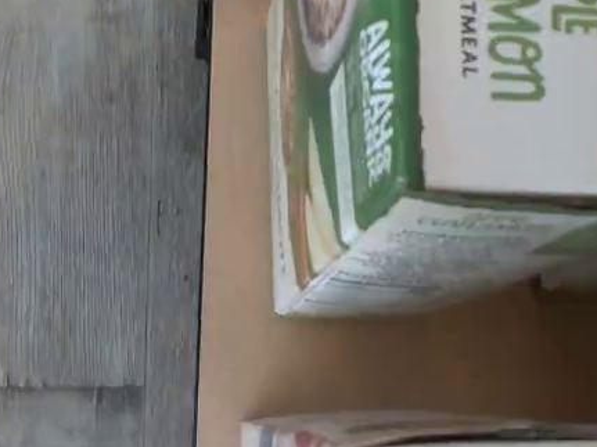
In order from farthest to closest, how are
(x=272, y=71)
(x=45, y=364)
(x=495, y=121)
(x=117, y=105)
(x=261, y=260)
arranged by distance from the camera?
(x=117, y=105) → (x=45, y=364) → (x=261, y=260) → (x=272, y=71) → (x=495, y=121)

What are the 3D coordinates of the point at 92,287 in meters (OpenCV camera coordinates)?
(-0.101, 0.031, 0.409)

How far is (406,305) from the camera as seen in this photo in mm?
281

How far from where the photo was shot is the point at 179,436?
1.299 ft

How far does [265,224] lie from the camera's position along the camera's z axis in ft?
1.13

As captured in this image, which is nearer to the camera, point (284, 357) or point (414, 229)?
point (414, 229)

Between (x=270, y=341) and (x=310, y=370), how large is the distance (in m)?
0.02

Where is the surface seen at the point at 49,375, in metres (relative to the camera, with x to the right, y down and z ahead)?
(-0.119, 0.073, 0.397)

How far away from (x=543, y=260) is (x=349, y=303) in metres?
0.09

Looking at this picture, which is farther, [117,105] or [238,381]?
[117,105]

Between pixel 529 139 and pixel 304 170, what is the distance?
99 millimetres

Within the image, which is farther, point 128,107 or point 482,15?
point 128,107

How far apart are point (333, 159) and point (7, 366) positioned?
0.26 m

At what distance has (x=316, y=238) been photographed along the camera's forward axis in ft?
0.72

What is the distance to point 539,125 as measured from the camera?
14.5 centimetres

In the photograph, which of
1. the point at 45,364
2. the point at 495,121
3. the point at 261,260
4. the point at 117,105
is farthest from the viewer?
the point at 117,105

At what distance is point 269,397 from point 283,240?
0.248 ft

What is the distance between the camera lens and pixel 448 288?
0.780ft

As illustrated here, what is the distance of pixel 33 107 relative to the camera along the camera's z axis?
0.43 m

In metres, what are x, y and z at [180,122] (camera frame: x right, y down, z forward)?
(-0.061, -0.052, 0.433)

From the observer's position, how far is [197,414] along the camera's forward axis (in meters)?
0.33

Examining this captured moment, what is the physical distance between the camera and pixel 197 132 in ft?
1.42

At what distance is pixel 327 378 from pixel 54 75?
0.715 ft
